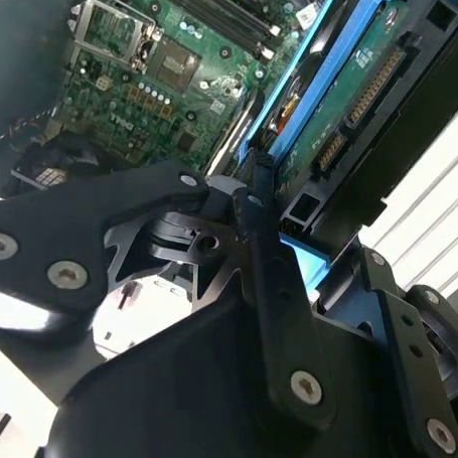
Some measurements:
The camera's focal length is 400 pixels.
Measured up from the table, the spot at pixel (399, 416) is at 385 millimetres.
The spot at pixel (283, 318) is 374 millimetres above the table.
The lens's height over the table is 428 millimetres.
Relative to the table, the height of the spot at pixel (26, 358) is 390 millimetres.
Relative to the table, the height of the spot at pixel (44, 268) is 379 millimetres.
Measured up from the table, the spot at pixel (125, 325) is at 0 millimetres.
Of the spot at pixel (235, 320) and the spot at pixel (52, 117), the spot at pixel (52, 117) is lower.
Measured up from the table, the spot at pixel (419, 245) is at 0 millimetres.
